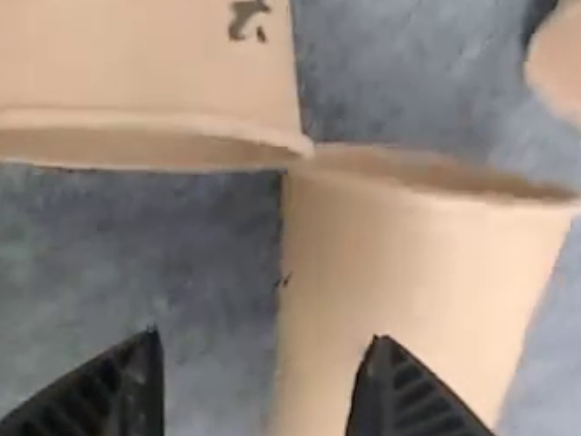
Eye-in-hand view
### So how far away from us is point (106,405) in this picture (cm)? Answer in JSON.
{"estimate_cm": 11.3}

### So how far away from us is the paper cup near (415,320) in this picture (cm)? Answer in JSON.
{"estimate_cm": 17.2}

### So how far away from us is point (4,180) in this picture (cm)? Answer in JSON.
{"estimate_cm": 18.1}

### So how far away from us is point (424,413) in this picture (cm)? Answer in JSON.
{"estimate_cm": 11.4}

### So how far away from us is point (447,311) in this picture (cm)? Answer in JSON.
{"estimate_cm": 17.2}

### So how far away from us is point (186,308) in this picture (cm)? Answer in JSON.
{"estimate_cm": 21.2}

